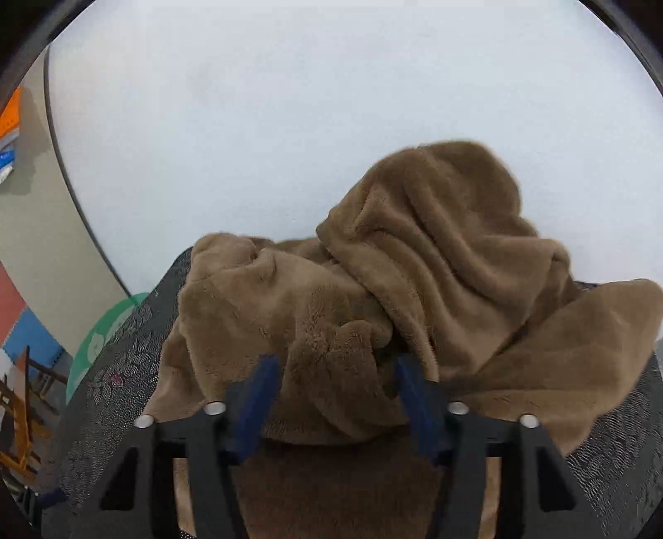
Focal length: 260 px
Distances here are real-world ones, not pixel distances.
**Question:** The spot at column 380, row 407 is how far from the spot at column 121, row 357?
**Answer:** 29.7 centimeters

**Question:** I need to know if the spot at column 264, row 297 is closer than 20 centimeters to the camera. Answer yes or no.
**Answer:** Yes

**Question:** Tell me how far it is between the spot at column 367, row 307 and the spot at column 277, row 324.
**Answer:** 3.9 centimeters

